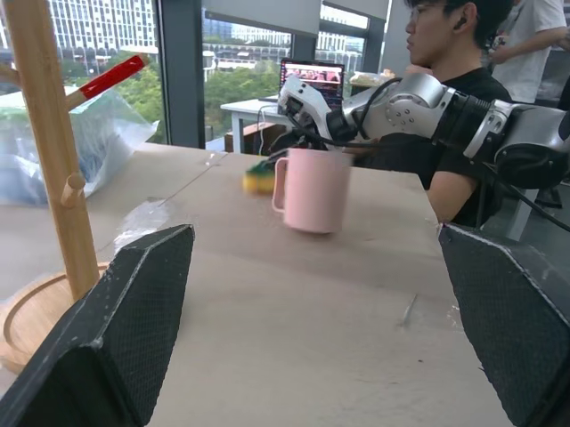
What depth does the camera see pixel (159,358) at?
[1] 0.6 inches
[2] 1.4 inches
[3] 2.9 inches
[3]
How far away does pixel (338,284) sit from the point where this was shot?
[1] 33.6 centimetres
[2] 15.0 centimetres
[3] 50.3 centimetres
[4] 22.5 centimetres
[1]
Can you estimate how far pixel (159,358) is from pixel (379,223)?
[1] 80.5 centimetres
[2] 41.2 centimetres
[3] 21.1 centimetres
[2]
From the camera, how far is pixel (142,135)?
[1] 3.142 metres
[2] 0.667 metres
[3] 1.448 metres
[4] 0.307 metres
[2]
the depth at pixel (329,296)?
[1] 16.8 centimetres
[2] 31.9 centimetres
[2]
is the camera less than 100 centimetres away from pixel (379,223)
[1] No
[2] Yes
[2]
